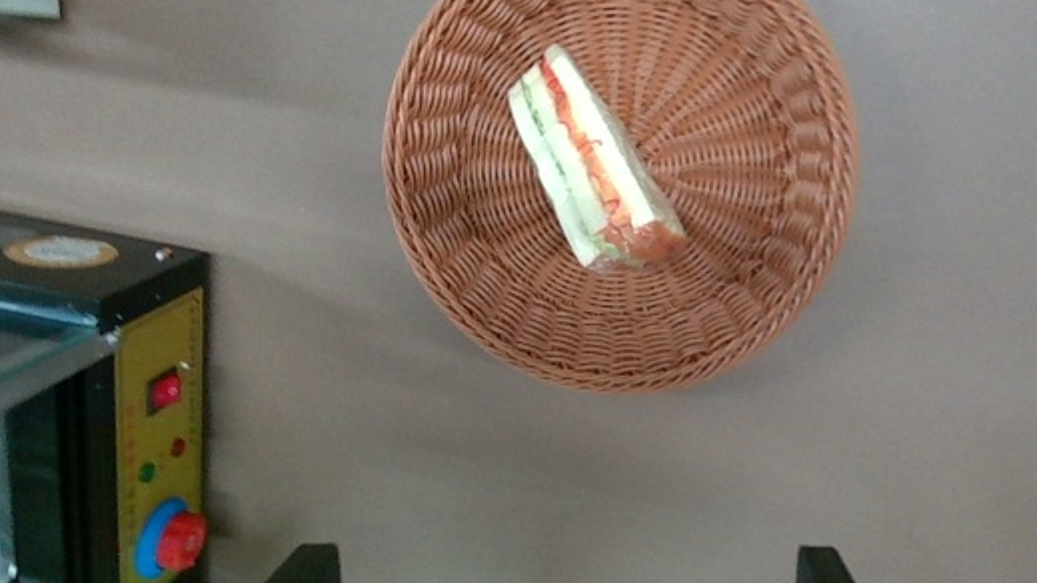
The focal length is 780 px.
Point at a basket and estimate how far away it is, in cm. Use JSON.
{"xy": [766, 250], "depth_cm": 52.6}
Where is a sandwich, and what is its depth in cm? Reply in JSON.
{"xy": [592, 162], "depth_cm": 43.5}
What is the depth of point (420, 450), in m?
0.61
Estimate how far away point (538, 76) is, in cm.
47.9
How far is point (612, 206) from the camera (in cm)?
41.9
